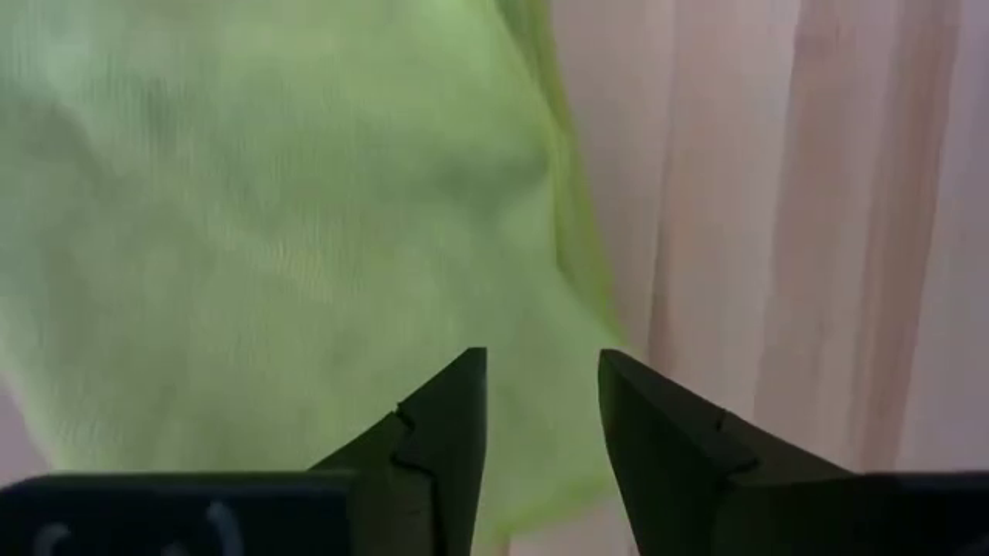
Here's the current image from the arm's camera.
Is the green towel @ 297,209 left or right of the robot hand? left
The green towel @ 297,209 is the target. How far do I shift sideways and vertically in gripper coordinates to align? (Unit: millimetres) left 61 / up 30
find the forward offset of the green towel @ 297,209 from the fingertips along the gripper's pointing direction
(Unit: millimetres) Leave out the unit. 28
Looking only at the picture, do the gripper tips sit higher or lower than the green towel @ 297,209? lower
